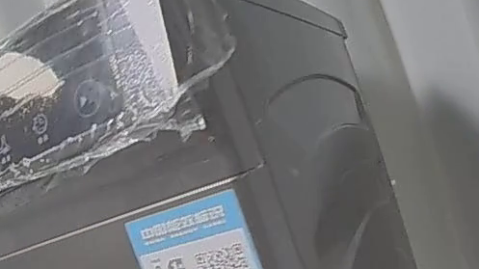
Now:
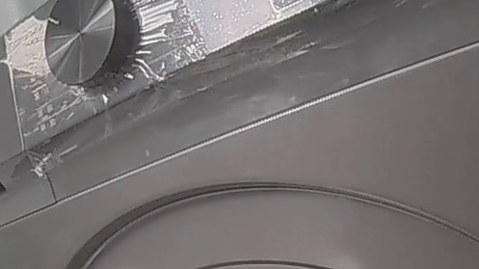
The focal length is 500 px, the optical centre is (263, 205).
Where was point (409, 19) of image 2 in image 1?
[32, 212]
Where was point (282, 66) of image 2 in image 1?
out of view
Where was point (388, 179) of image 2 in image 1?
out of view
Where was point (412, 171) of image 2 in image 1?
out of view
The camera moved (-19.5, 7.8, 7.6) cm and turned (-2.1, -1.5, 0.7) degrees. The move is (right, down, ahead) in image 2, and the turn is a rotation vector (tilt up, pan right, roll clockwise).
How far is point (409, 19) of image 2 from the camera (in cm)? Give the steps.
In image 1: (32, 212)
Lens distortion: too large to triangulate
Depth ≈ 21.0 cm
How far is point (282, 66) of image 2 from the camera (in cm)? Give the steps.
In image 1: out of view, so can't triangulate
Depth ≈ 23.7 cm
